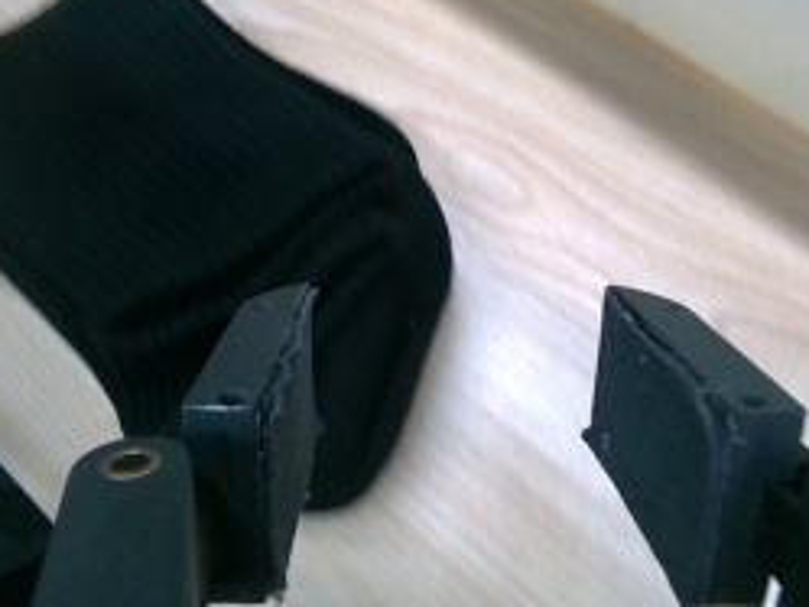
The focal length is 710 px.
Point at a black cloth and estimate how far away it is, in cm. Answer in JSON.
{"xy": [160, 173], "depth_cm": 19.1}
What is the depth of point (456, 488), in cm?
15.6
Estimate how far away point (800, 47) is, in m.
0.15
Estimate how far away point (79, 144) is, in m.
0.20
